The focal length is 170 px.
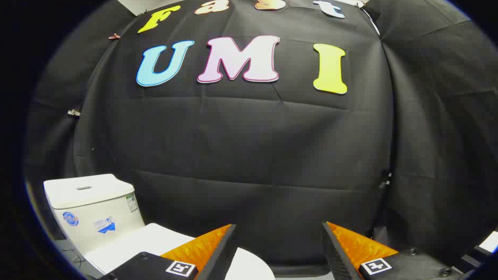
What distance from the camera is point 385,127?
2.077 ft

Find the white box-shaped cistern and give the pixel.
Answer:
(92, 209)

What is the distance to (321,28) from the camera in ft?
2.313

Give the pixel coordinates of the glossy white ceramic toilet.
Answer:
(122, 244)

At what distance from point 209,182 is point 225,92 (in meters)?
0.438

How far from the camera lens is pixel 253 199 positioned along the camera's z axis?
2.202 ft

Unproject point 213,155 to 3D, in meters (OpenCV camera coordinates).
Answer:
(-0.146, 0.070, 0.702)

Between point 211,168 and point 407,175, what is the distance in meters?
0.836

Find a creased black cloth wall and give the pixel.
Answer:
(266,167)

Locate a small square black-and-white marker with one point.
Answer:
(180, 268)

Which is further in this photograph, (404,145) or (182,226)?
(182,226)

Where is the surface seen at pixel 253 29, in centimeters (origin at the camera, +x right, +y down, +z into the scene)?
(-1.4, -66.1, 74.0)

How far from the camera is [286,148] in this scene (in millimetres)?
681

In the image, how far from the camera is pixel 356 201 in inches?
24.74

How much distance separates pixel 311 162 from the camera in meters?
0.665

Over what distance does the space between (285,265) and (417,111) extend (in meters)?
1.033

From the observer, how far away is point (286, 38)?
71.7cm

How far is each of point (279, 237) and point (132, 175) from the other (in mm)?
781

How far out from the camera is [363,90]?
2.177 feet

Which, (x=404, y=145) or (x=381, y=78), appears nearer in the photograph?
(x=404, y=145)

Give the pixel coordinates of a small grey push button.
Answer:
(84, 187)
